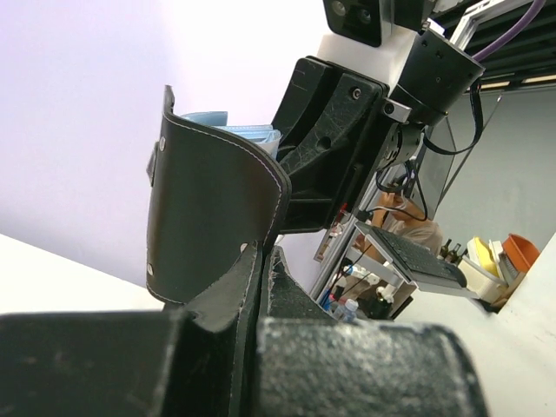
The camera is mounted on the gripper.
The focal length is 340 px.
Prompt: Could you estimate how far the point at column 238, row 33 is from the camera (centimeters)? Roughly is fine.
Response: Estimated at 76 cm.

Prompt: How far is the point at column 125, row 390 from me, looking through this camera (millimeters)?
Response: About 30 mm.

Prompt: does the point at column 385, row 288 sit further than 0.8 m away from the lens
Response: yes

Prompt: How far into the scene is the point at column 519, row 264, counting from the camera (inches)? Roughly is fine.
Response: It's 94 in away.

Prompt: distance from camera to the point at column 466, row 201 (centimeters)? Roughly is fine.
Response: The camera is 340 cm from the point at column 466, row 201.

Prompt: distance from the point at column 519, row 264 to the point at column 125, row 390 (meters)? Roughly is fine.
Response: approx 2.96 m

